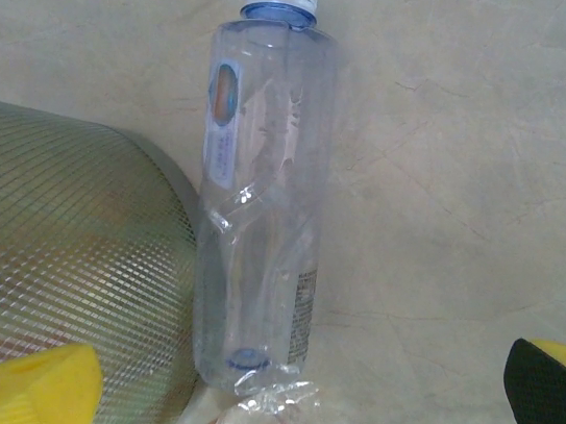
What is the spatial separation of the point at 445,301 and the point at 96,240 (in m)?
0.150

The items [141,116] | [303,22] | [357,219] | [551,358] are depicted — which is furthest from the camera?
[141,116]

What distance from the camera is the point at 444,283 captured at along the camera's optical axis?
180 mm

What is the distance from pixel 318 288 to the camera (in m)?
0.210

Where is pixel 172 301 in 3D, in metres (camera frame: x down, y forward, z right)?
(0.042, 0.195, -0.052)

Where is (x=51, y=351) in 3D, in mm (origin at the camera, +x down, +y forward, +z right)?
(29, 86, -48)

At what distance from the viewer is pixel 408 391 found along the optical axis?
0.624ft

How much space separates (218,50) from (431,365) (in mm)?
171

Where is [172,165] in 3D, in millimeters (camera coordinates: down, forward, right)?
(-28, 242, -65)

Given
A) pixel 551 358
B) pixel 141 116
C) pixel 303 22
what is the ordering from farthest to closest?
pixel 141 116 → pixel 303 22 → pixel 551 358

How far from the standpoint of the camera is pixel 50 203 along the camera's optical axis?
0.153 metres

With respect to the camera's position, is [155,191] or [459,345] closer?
[459,345]

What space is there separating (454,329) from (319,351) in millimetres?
68

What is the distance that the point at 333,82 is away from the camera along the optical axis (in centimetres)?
18.9

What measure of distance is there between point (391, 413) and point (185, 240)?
13.2 centimetres

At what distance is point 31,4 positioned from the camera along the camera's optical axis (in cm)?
30.2

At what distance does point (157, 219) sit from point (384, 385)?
13.6cm

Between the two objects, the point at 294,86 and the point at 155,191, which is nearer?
the point at 294,86

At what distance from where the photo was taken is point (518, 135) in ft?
0.536

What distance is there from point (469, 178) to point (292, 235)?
0.080 m

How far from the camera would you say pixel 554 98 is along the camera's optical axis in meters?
0.157

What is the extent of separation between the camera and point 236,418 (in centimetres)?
18.5

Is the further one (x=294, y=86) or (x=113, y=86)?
(x=113, y=86)
